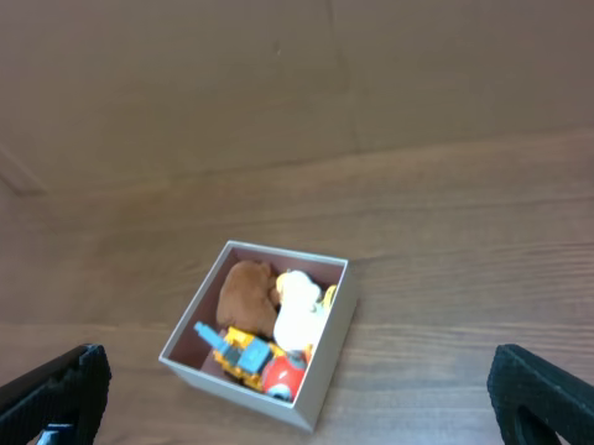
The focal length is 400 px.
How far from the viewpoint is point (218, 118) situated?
0.784m

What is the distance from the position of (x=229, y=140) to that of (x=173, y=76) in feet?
0.531

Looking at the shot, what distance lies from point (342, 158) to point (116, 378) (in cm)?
55.6

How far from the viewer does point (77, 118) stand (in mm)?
829

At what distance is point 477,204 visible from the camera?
64.3cm

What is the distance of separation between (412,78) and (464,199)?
0.220m

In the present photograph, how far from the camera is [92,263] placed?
0.794 meters

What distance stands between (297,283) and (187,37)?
0.450 m

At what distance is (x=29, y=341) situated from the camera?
697 millimetres

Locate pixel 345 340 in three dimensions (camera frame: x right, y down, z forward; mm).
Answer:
(67, 161, 549)

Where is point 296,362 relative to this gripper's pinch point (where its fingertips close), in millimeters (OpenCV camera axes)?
(0, 125, 361)

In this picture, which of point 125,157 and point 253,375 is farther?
point 125,157

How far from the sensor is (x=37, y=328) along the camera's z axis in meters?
0.715

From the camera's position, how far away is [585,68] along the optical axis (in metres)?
0.620

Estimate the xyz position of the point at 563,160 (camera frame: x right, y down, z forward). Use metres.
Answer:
(0.438, -0.103, 0.657)

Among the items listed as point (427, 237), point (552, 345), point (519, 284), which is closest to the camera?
point (552, 345)

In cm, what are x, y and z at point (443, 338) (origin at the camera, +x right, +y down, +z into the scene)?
(18.8, 14.8, 51.5)

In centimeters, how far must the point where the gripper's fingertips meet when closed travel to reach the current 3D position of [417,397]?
44.4

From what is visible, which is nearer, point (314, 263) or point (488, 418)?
point (488, 418)

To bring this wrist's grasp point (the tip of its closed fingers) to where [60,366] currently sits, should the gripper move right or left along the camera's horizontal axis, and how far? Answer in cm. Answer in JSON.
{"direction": "left", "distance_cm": 4.6}

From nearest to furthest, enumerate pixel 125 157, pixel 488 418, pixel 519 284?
1. pixel 488 418
2. pixel 519 284
3. pixel 125 157

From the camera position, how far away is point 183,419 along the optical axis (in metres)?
0.532

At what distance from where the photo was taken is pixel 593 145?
0.662m

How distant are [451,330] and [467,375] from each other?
59mm

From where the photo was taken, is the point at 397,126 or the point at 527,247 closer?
the point at 527,247

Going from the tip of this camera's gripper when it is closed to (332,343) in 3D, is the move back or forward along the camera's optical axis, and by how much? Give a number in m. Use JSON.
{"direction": "forward", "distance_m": 0.407}

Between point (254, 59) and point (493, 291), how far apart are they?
0.520 m
